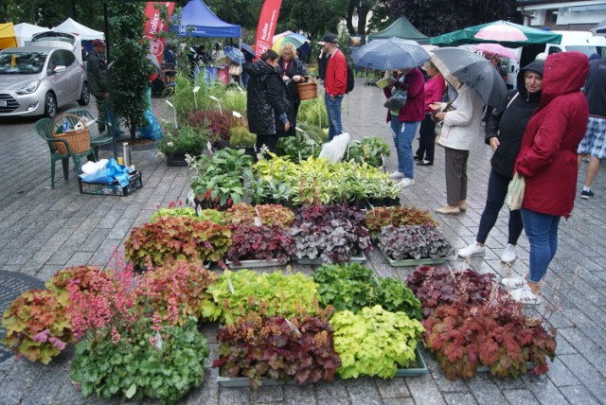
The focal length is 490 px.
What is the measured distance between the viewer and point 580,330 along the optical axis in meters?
3.82

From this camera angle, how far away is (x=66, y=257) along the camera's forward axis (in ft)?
15.7

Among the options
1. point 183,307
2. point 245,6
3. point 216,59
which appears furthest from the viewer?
point 245,6

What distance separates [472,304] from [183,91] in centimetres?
797

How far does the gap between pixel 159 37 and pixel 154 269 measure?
7.17 metres

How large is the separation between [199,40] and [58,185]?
27130 mm

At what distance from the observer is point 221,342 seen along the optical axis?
319cm

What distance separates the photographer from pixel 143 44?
28.7ft

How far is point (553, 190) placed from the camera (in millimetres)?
3736

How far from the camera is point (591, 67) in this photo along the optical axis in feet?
25.4

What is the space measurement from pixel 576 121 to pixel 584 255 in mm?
2164

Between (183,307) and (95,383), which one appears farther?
(183,307)

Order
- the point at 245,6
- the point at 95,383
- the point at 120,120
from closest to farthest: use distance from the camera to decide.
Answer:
the point at 95,383 < the point at 120,120 < the point at 245,6

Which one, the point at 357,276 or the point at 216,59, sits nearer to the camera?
the point at 357,276

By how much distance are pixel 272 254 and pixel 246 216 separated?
0.67m

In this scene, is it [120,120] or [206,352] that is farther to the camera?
[120,120]

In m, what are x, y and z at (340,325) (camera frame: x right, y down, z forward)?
(0.26, 0.85, 3.38)

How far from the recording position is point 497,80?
527cm

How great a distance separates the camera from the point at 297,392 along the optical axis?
10.2ft

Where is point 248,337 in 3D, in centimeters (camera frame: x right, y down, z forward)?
(-35, 87, 312)

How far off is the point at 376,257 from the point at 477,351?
1.85 meters

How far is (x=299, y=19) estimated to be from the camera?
129 feet

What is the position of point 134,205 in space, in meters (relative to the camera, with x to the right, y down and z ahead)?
(-2.15, 0.04, 6.20)
